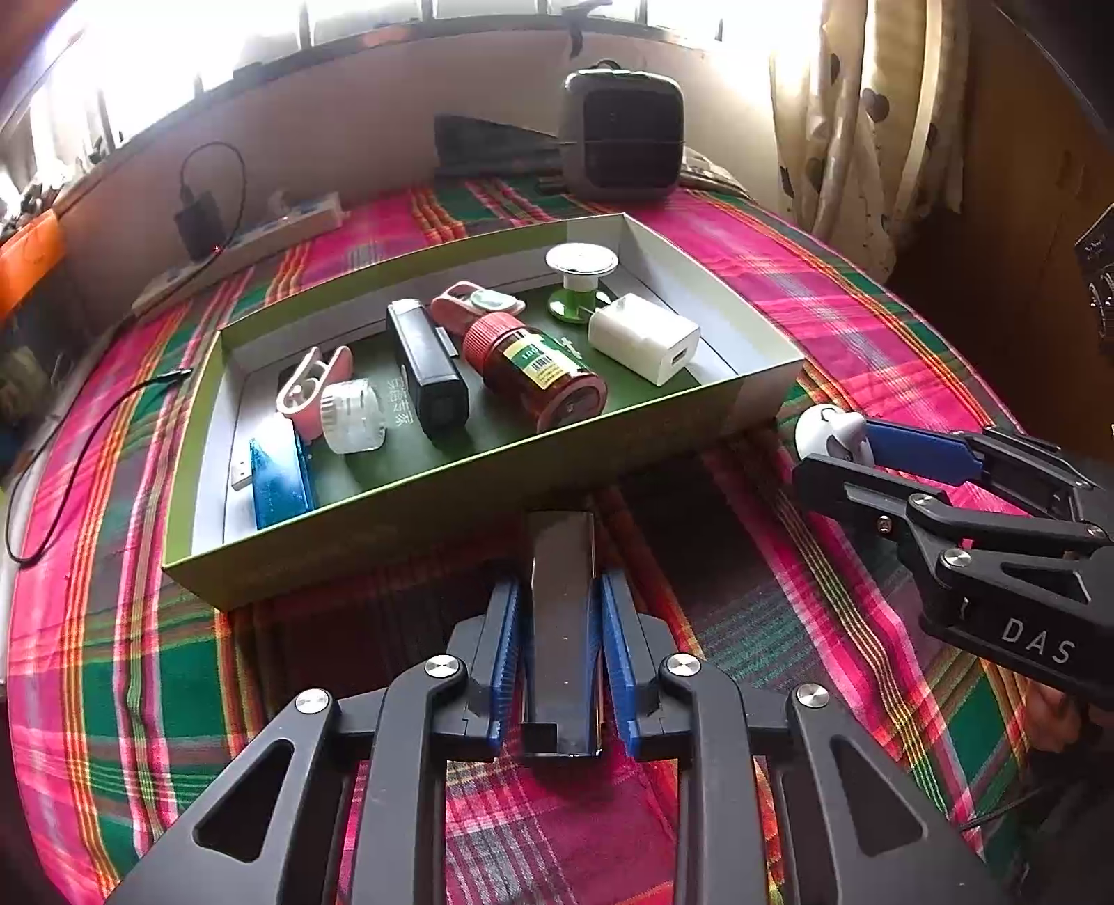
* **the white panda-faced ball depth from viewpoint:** 5 inches
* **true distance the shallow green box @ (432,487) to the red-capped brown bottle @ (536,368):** 2 inches
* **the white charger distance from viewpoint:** 7 inches
